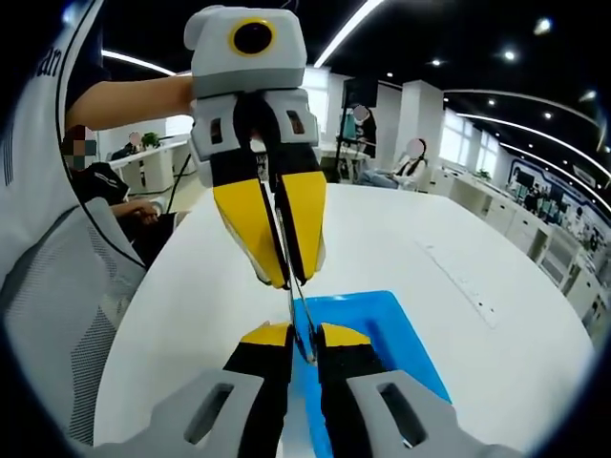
Which is the far one, pixel (217, 342) or pixel (452, 241)? Answer: Pixel (452, 241)
Pixel (358, 78) and pixel (156, 168): which of them is farther from the lens? Answer: Pixel (156, 168)
How far does pixel (217, 342) sit from pixel (156, 168), in centimeters? Answer: 353.2 centimeters
Pixel (210, 149) closer than 5 centimeters to the lens? Answer: No
What's the camera-distance offset of pixel (210, 264) beyond pixel (190, 365), in centimeters? Answer: 15.4 centimeters
